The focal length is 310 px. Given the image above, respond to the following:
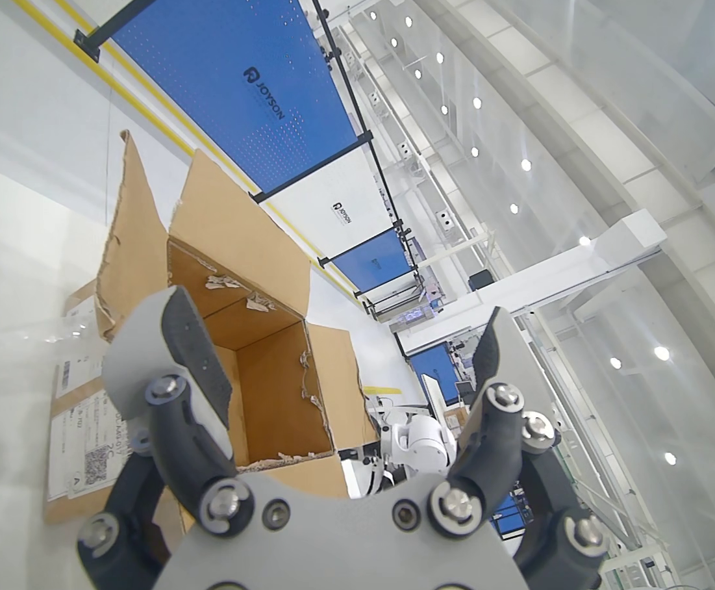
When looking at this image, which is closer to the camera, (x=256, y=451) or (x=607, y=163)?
(x=256, y=451)

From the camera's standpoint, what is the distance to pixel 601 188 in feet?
20.53

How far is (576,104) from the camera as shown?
20.828 feet

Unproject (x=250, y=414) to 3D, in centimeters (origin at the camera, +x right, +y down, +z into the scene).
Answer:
(-19.0, 21.4, 53.8)

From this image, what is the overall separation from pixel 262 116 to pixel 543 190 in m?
7.16

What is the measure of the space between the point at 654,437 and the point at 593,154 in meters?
5.97

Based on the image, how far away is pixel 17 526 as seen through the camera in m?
0.22

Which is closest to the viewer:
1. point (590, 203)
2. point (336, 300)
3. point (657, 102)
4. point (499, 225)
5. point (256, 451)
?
point (256, 451)

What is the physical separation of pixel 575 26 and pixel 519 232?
428.1 cm

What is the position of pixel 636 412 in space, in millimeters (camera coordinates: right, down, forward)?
(6008, 2550, 6562)

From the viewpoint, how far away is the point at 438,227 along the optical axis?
763.9 centimetres

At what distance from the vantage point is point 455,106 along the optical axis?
8280 mm

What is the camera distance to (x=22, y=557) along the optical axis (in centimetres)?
21.2

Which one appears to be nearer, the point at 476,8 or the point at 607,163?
the point at 607,163

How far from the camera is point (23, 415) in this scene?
0.26 m

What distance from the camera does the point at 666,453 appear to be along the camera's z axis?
6055 mm

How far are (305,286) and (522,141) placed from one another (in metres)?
8.58

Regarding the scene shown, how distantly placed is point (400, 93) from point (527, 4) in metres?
3.39

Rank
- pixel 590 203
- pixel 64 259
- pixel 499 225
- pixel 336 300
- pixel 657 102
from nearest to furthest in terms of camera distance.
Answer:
pixel 64 259, pixel 336 300, pixel 657 102, pixel 590 203, pixel 499 225

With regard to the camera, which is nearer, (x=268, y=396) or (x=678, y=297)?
(x=268, y=396)

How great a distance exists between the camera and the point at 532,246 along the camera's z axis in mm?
7516

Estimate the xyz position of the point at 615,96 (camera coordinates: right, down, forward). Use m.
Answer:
(5.059, -3.895, 5.878)

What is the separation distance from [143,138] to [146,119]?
192 millimetres
